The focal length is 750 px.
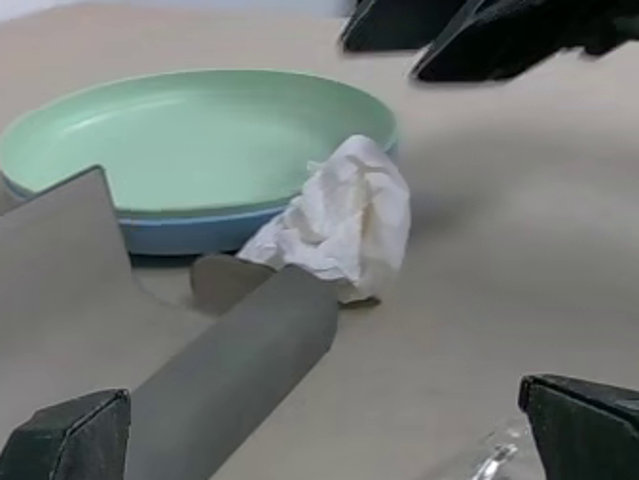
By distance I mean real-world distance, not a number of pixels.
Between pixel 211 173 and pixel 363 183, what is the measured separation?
5.44 inches

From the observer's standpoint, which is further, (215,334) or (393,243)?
(393,243)

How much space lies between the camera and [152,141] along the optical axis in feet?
1.385

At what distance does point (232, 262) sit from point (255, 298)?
0.101 feet

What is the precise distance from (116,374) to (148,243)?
0.082 m

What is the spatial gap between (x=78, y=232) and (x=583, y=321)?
0.578 feet

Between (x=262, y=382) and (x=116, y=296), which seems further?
(x=116, y=296)

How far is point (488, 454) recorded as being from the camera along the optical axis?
20.6 centimetres

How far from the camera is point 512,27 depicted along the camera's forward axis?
23.9 centimetres

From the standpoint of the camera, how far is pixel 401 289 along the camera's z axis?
0.283m

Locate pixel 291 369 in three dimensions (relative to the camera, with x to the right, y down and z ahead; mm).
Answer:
(-9, 40, 226)

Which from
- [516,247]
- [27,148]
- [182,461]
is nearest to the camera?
[182,461]

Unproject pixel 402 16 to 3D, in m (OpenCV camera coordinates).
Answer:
(0.028, -0.077, 0.274)

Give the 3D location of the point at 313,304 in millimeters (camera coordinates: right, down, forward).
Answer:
(-2, 21, 236)

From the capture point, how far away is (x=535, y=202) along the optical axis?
35.1 centimetres

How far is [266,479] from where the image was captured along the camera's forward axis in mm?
195

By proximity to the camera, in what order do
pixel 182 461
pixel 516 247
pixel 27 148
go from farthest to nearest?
pixel 27 148 > pixel 516 247 > pixel 182 461

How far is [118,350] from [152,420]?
0.067m

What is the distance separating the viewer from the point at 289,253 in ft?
0.847

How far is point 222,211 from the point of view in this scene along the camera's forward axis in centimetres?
30.4

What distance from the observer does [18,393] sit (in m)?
0.218

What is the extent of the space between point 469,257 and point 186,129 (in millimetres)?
202

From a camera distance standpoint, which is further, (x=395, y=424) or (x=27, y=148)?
(x=27, y=148)
